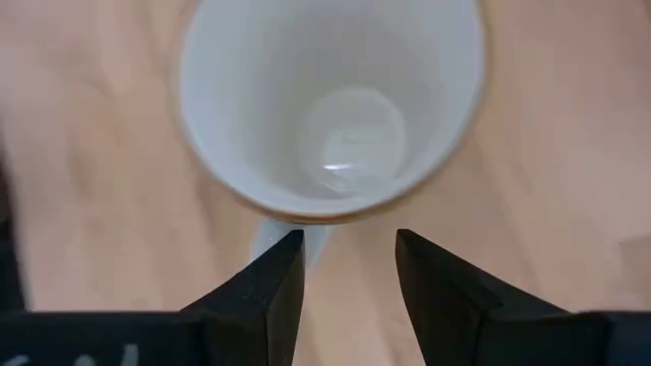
Ignoring left-right and up-down, how far ahead of the fingers along the gripper's pointing direction is the white handle at <275, 229> in centimeters? Number only.
Answer:
9.3
In this picture, the white handle at <275, 229> is left of the gripper or right?
Answer:
left
